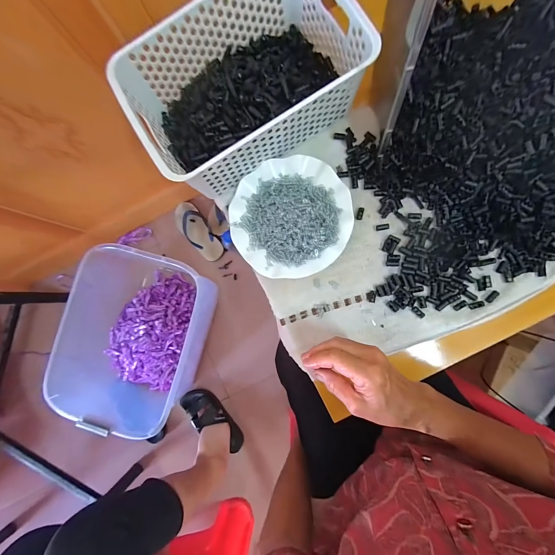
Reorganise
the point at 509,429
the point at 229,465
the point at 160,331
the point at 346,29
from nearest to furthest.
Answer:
the point at 509,429 → the point at 346,29 → the point at 160,331 → the point at 229,465

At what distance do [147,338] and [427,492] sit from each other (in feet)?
2.665

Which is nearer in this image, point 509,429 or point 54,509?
point 509,429

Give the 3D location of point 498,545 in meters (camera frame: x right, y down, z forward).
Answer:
(0.172, 0.209, 0.206)

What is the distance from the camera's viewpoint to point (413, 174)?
391mm

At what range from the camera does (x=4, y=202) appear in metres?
0.671

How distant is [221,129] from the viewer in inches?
14.16

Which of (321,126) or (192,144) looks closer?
(192,144)

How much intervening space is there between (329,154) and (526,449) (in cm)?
45.2

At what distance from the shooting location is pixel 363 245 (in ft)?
1.350

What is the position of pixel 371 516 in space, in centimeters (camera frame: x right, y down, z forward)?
(9.4, 23.7, 26.3)

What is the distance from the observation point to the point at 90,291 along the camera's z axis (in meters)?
0.765

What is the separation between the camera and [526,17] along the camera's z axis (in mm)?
344

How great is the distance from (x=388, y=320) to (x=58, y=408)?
2.802 ft

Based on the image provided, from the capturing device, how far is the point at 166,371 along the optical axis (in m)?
0.867

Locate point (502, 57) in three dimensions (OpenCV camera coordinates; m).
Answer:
(0.303, -0.297, 0.357)

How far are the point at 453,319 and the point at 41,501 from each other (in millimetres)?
1493

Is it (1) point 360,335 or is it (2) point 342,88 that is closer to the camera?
(2) point 342,88

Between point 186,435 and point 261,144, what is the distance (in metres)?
0.965

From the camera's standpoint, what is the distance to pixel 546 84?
0.319 metres

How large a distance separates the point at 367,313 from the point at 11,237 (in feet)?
4.109

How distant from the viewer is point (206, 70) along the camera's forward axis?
0.422 metres

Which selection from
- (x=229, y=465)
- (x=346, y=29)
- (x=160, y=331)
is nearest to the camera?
(x=346, y=29)
